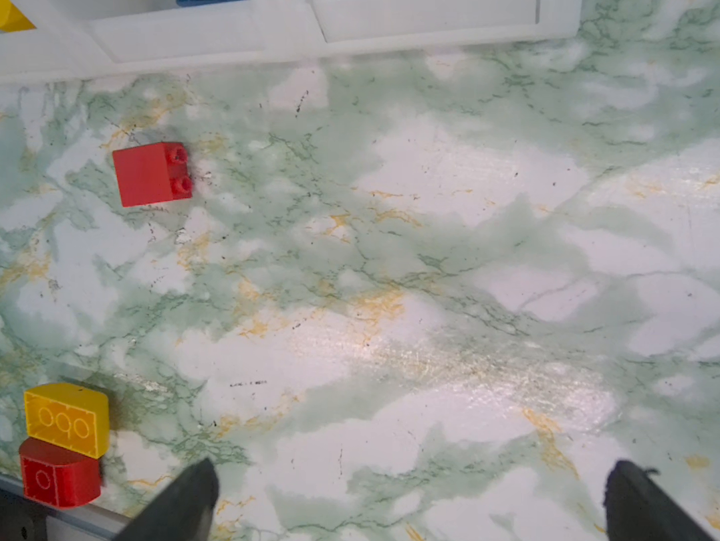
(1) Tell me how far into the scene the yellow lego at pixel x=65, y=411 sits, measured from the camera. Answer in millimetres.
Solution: It's 302 mm away.
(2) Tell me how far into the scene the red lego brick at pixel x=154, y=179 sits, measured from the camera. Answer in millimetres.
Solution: It's 261 mm away.
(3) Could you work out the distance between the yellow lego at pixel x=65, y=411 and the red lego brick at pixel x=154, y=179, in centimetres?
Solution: The distance is about 17.0 cm.
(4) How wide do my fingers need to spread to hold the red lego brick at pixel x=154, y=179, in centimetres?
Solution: Just about 4.4 cm.
